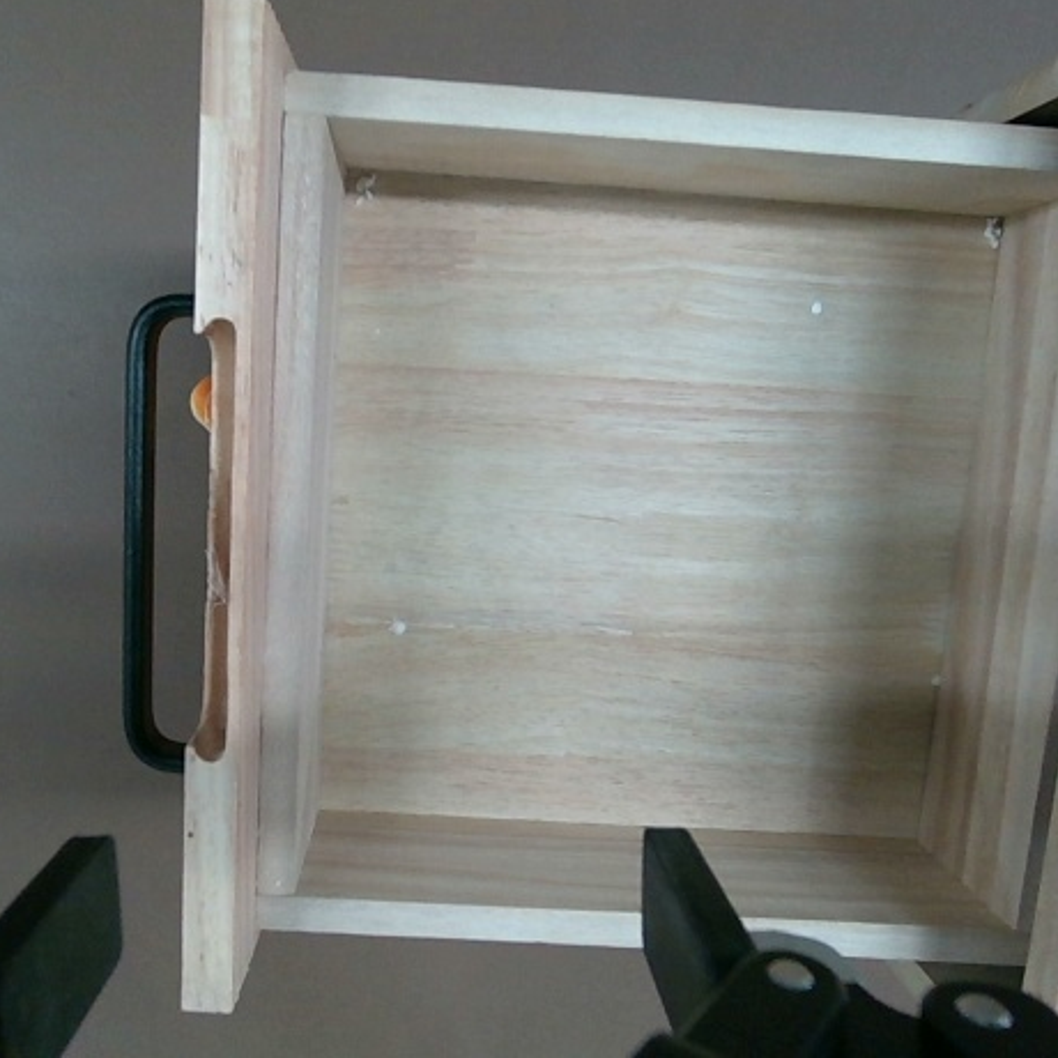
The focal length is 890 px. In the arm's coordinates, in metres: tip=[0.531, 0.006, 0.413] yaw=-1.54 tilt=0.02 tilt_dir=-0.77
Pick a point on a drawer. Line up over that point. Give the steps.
Drawer: pixel (668, 442)
Spot straight below the gripper: (402, 571)
Error right in the picture ≈ 0.108 m
Error up in the picture ≈ 0.052 m
Picture right, in the arm's axes = (cos(yaw), sin(yaw)) = (cos(-1.54), sin(-1.54)) = (0.031, -1.000)
Picture up, in the arm's axes = (-sin(yaw), cos(yaw)) = (1.000, 0.031)
Move = error right × picture right + error up × picture up = 0.108 × (0.031, -1.000) + 0.052 × (1.000, 0.031) = (0.055, -0.106) m
New position = tip + move = (0.531, 0.006) + (0.055, -0.106) = (0.586, -0.100) m
Distance to move = √(0.055² + (-0.106)²) = 0.119 m
Lined up before the move (within 0.02 m)? 0.119 ≥ 0.02, so no
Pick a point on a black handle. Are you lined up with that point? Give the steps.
Black handle: pixel (150, 746)
Spot straight below the gripper: (402, 571)
Error right in the picture ≈ -0.090 m
Error up in the picture ≈ -0.050 m
Picture right, in the arm's axes = (cos(yaw), sin(yaw)) = (cos(-1.54), sin(-1.54)) = (0.031, -1.000)
Picture up, in the arm's axes = (-sin(yaw), cos(yaw)) = (1.000, 0.031)
Move = error right × picture right + error up × picture up = -0.090 × (0.031, -1.000) + (-0.050) × (1.000, 0.031) = (-0.053, 0.088) m
New position = tip + move = (0.531, 0.006) + (-0.053, 0.088) = (0.478, 0.094) m
Distance to move = √((-0.053)² + 0.088²) = 0.103 m
Lined up (within 0.02 m)? 0.103 ≥ 0.02, so no
